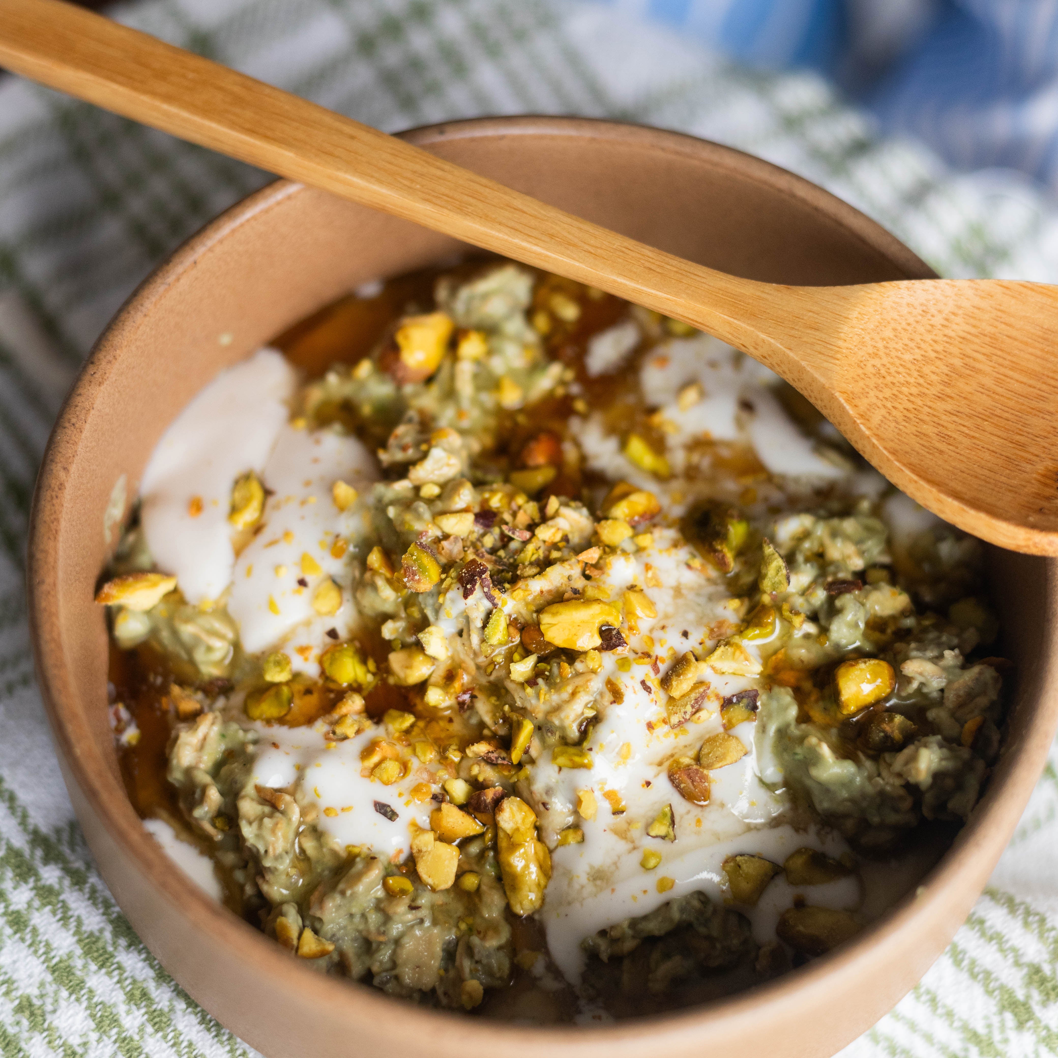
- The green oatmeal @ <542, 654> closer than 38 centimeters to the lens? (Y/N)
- Y
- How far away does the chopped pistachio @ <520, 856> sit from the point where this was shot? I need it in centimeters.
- 19.5 centimeters
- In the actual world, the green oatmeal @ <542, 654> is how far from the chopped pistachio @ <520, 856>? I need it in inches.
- 1.0 inches
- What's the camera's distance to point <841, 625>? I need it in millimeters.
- 203 millimeters
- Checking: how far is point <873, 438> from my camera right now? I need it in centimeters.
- 20.2 centimeters
